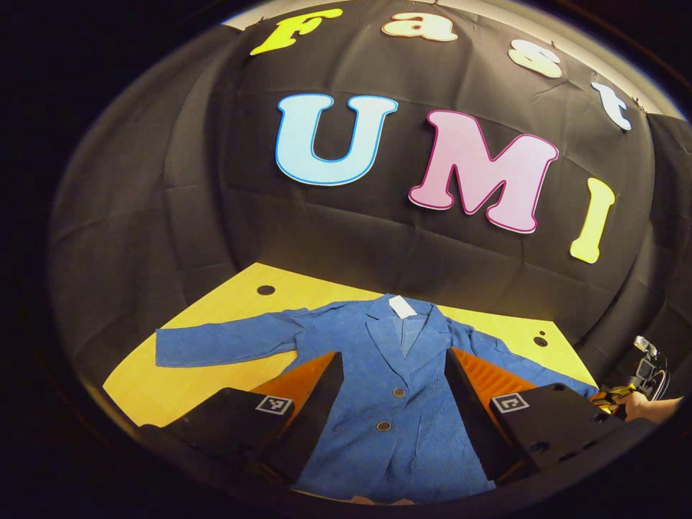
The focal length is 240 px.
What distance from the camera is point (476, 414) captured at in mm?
66

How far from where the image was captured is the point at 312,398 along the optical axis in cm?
8.9

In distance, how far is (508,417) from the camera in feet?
0.150

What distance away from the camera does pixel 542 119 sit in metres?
0.253

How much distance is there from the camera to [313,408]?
0.284 feet

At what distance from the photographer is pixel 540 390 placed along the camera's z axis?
0.053m

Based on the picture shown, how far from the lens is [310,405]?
8.4 cm

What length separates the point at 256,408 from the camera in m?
0.066

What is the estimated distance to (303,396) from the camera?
8.5cm
